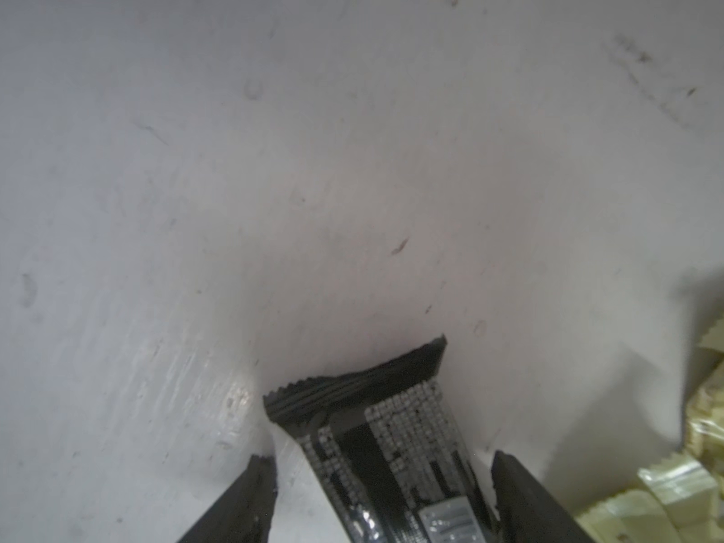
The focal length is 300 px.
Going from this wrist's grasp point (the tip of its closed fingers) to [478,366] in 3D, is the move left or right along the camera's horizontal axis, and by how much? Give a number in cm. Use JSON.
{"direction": "right", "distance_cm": 3.8}

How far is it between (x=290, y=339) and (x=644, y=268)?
11.8cm

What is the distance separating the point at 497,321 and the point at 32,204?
137mm

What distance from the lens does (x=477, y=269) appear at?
0.315 ft

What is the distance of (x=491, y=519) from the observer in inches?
3.44

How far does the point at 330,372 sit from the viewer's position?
0.10 meters

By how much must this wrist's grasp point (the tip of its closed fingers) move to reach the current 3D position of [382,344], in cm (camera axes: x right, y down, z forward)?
(0.6, -3.3, 0.4)

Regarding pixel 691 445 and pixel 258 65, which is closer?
pixel 258 65

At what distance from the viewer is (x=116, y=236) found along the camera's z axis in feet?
0.28

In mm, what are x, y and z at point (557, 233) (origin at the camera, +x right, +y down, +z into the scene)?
(62, -11, 97)

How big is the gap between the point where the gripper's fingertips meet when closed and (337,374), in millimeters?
26

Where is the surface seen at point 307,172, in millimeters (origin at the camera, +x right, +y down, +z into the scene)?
(-15, -26, 88)

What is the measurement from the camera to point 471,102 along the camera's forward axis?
9.0cm

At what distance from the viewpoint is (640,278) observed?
0.10 metres

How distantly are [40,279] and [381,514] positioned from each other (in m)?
0.12

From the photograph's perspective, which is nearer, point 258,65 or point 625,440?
point 258,65

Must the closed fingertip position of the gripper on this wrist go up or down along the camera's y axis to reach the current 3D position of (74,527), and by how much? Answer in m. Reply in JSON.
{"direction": "down", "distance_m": 0.022}

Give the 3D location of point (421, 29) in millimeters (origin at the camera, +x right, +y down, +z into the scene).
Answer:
(16, -62, 86)

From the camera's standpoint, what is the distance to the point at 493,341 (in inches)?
3.90

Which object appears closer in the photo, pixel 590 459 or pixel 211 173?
pixel 211 173

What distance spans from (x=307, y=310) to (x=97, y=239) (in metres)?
0.06

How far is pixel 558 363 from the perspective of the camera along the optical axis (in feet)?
0.33

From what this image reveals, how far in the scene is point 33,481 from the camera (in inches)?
3.60

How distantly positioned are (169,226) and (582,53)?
0.13m

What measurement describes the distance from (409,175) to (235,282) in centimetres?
6.0
